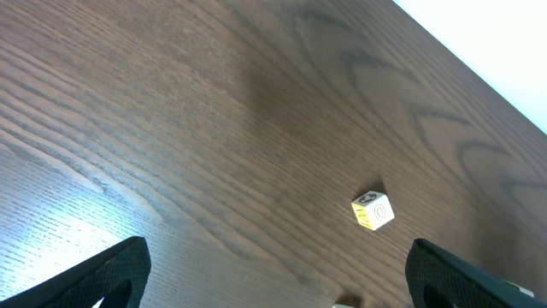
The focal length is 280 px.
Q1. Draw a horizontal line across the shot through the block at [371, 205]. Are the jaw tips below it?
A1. Yes

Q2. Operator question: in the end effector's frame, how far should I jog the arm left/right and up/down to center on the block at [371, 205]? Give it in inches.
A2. right 4.1 / down 4.4

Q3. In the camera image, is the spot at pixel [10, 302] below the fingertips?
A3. Yes

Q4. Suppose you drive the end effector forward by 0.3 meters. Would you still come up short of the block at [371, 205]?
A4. No

